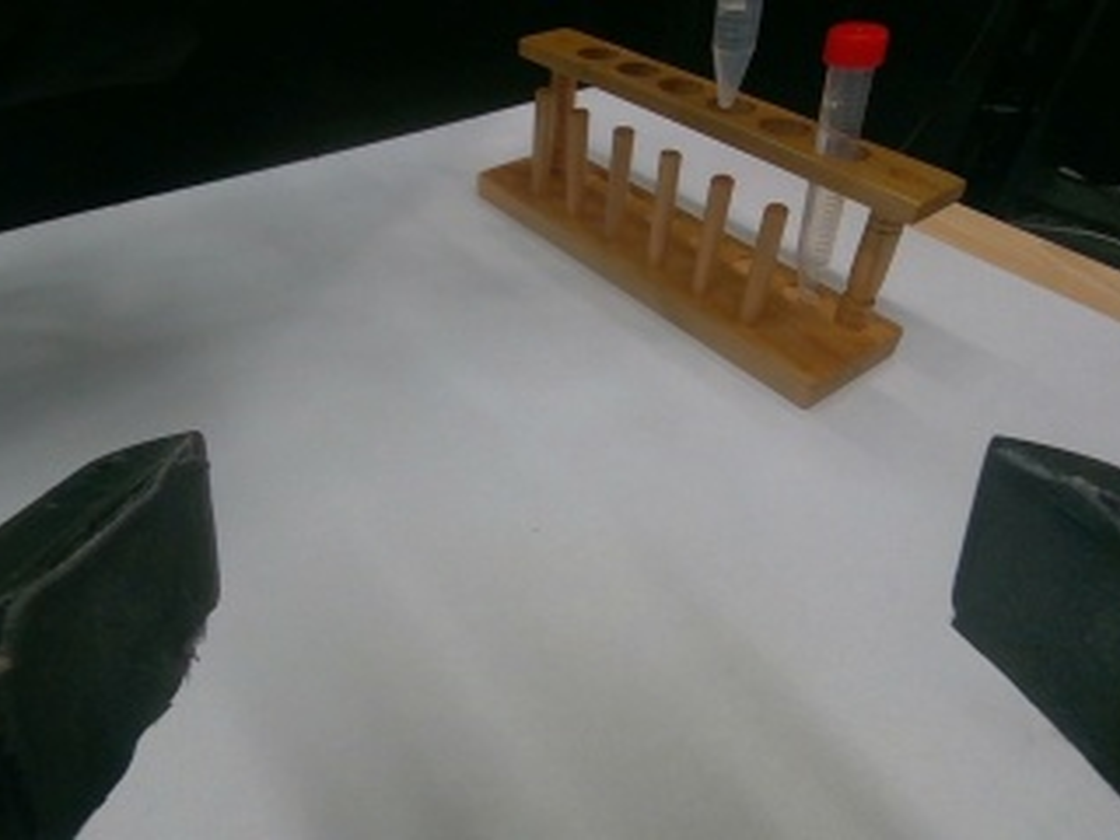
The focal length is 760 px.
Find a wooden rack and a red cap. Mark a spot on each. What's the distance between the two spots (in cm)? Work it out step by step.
Wooden rack: pixel (803, 341), depth ≈ 33.5 cm
Red cap: pixel (855, 40), depth ≈ 28.0 cm
Offset across the image ≈ 10.6 cm
Depth offset = 33.5 − 28.0 = 5.5 cm
Total distance = √(offset across the image² + depth offset²) = √(10.6² + 5.5²) = 11.9 cm
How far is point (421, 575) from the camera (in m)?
0.259
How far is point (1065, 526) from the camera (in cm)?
7.4
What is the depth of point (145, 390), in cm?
32.7
